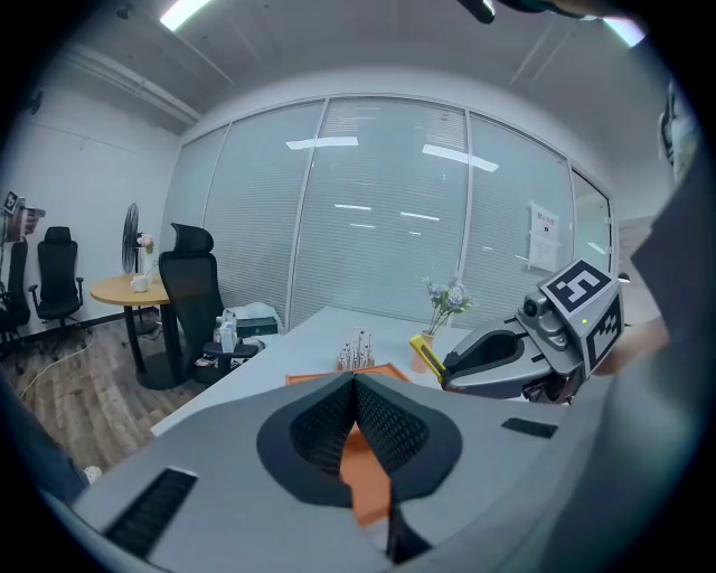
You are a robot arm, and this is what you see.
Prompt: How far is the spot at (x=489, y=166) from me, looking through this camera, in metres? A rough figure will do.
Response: About 0.87 m

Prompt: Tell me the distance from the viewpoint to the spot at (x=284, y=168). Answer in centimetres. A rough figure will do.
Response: About 109 cm

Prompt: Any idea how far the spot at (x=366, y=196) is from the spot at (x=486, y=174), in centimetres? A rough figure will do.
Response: About 88 cm

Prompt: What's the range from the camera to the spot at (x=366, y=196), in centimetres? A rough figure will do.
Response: About 102 cm

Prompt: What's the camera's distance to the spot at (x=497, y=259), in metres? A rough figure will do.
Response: About 0.93 m

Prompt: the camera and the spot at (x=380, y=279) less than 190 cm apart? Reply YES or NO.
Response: YES

